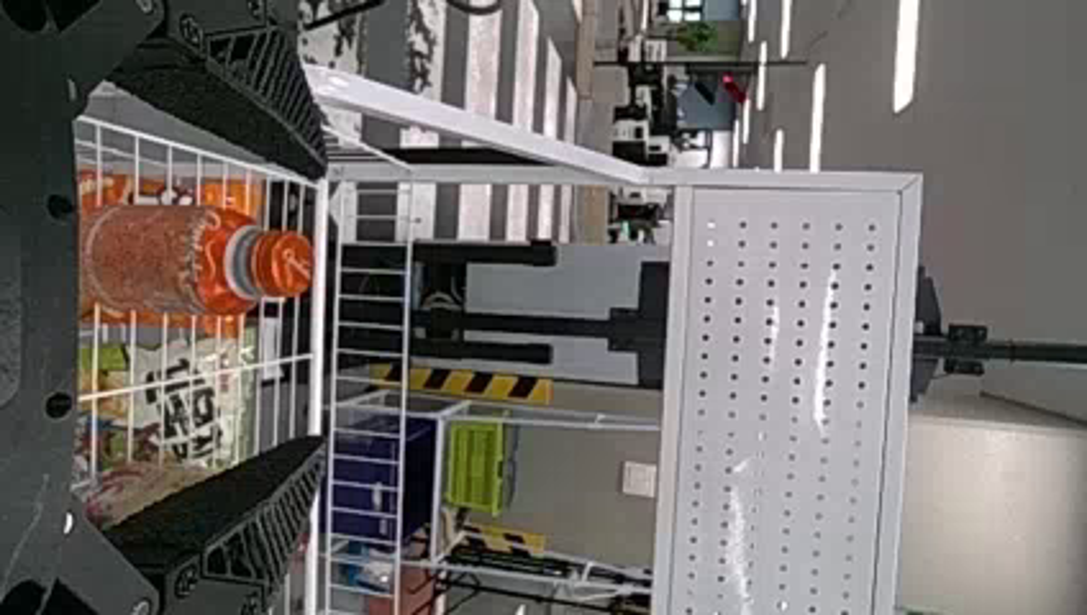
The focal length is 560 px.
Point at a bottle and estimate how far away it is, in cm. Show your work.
Pixel: (175, 260)
Edge pixels: (196, 206), (196, 313)
Size in pixels = 313 - 206 = 107 px
Actual size: about 5.9 cm
Distance from the camera = focal length * actual size / size in pixels = 560 * 5.9 / 107 = 30.9 cm
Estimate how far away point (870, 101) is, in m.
4.14
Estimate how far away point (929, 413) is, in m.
1.94
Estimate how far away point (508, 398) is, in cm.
221.0
